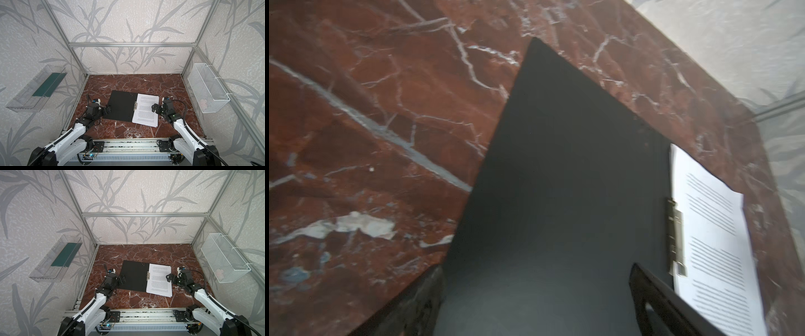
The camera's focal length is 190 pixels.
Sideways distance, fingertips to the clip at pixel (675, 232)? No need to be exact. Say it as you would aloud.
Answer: right by nineteen centimetres
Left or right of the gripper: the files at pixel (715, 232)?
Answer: right
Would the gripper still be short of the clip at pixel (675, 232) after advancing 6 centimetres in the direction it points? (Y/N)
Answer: Y
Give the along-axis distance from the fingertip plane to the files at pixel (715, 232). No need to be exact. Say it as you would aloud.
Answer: seventeen centimetres
